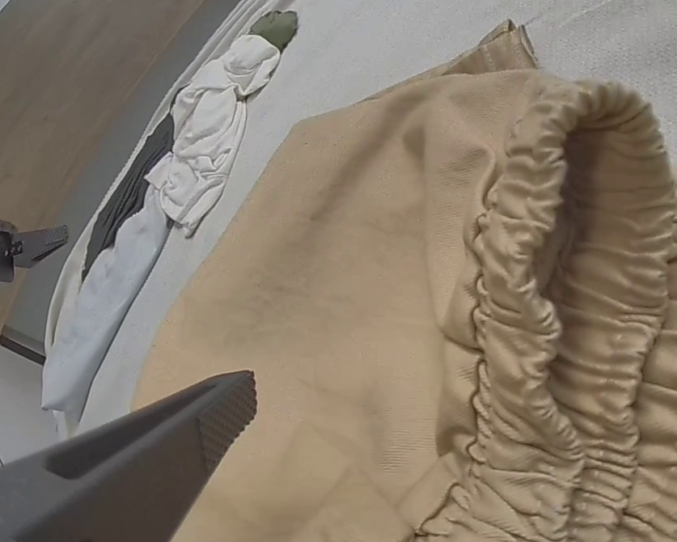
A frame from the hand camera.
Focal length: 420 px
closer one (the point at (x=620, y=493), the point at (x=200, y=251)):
the point at (x=620, y=493)
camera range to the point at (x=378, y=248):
14.9cm
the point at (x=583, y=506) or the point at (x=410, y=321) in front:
the point at (x=583, y=506)
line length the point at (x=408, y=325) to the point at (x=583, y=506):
6.6cm
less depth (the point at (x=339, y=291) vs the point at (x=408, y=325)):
the point at (x=408, y=325)
